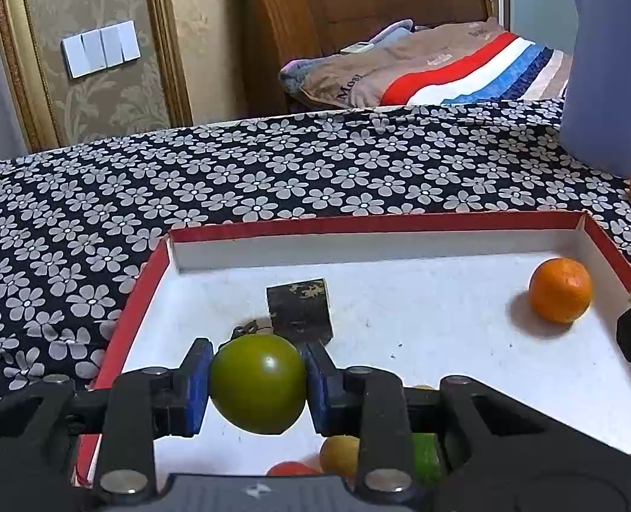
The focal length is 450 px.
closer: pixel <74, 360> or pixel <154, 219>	Pixel <74, 360>
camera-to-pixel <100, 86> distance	0.85 meters
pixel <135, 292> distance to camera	0.25 meters
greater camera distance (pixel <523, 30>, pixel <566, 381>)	Pixel <523, 30>
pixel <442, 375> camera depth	0.24 meters
